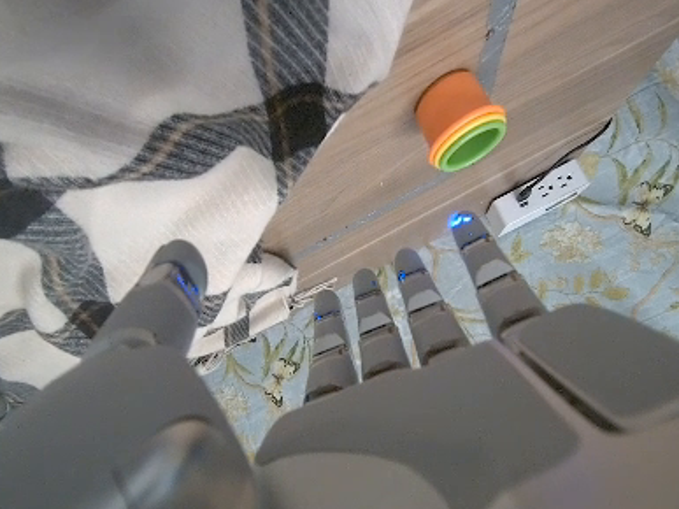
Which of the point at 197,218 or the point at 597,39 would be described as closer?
the point at 197,218

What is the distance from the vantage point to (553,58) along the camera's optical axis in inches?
12.76

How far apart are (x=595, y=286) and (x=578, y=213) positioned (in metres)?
0.119

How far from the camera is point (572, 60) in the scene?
341 millimetres

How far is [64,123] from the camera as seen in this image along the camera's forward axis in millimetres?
167

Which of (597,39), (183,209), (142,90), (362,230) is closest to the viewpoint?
(142,90)

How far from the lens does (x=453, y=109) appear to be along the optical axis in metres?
0.272

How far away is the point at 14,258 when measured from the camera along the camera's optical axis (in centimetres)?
22.9

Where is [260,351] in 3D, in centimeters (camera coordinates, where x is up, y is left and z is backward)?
(-17.4, 15.2, -74.5)

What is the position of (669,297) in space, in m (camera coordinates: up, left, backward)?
(-0.064, -0.522, -0.609)

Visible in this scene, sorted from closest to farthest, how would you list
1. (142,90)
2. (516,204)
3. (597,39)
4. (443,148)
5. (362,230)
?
1. (142,90)
2. (443,148)
3. (597,39)
4. (362,230)
5. (516,204)

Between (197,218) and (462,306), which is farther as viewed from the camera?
(462,306)

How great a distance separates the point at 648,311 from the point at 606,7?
1.655 feet

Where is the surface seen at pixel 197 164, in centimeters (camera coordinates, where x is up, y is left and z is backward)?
(4.5, 7.8, -21.8)

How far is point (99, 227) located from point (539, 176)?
0.605 metres

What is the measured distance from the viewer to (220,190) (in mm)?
244

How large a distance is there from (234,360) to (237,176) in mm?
586

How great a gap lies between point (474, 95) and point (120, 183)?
0.737 feet

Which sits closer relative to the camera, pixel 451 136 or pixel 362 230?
pixel 451 136

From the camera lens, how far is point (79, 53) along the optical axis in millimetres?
151

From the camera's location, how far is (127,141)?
0.185 meters

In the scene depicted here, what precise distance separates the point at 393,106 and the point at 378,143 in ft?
0.132

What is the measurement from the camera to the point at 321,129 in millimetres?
233
